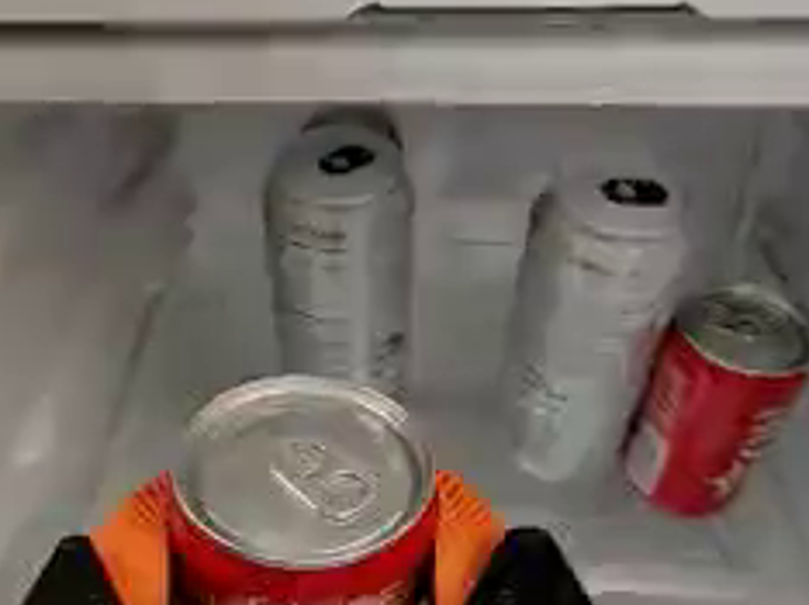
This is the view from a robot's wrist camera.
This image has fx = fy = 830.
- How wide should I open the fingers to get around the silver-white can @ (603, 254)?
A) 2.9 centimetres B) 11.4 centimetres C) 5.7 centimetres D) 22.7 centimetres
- C) 5.7 centimetres
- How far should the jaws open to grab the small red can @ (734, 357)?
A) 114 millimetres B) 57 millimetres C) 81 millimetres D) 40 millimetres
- B) 57 millimetres
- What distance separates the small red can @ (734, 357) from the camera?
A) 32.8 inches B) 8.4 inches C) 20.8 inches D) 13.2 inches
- D) 13.2 inches
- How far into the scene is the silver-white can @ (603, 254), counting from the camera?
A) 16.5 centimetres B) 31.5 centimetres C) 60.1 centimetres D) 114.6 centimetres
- B) 31.5 centimetres
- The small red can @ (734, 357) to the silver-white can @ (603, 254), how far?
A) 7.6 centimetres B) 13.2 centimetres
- A) 7.6 centimetres
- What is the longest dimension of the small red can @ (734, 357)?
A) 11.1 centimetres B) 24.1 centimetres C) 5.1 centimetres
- A) 11.1 centimetres
